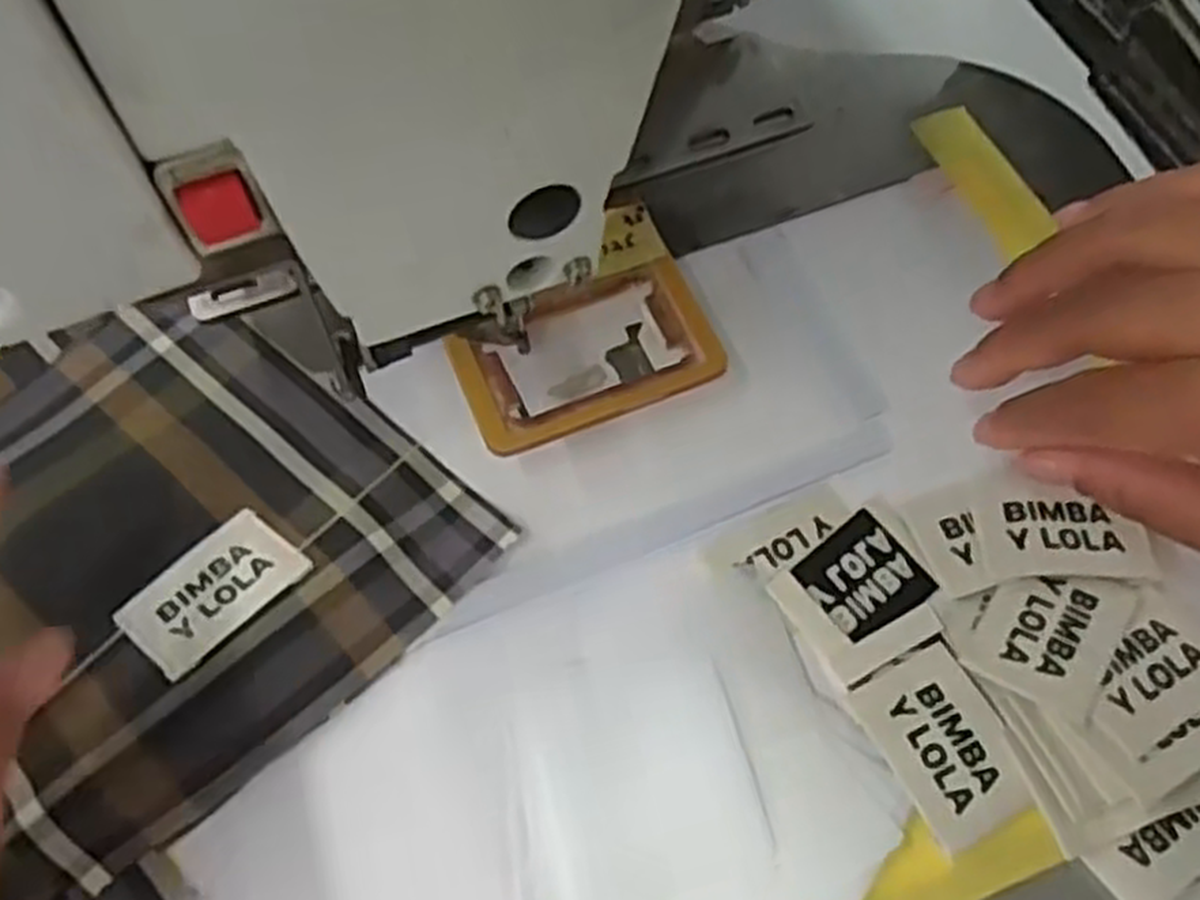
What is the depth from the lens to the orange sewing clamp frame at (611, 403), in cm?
32.4
